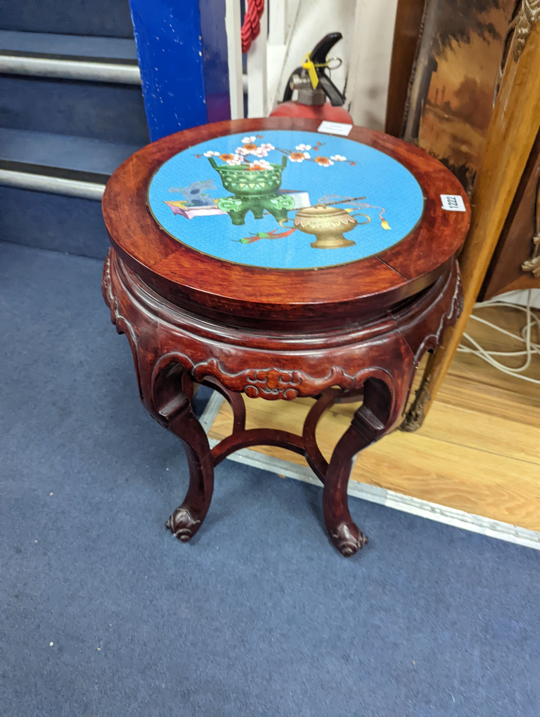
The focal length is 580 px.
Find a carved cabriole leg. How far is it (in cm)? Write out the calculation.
Position in the image: (343, 464)
Edges: (334, 545), (377, 378)
Size in the image = sqrt((377 - 334)^2 + (545 - 378)^2) = 172 px
Real size ≈ 23.3 cm
Depth = focal length * real size / size in the image = 580 * 23.3 / 172 = 78.6 cm
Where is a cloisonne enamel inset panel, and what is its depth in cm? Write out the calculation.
Position in the image: (281, 198)
Edges: (148, 194), (423, 203)
Size in the image = sqrt((423 - 148)^2 + (203 - 194)^2) = 275 px
Real size ≈ 32.0 cm
Depth = focal length * real size / size in the image = 580 * 32.0 / 275 = 67.5 cm
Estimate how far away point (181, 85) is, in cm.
93.0
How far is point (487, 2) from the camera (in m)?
0.726
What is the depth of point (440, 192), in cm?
68.7
